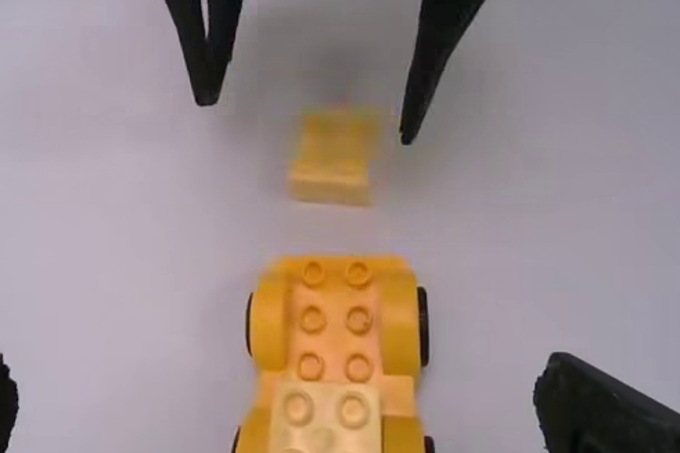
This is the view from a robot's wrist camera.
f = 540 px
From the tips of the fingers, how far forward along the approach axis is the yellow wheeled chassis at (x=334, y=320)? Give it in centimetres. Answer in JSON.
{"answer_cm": 6.9}

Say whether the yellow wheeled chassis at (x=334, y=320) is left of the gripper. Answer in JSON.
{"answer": false}

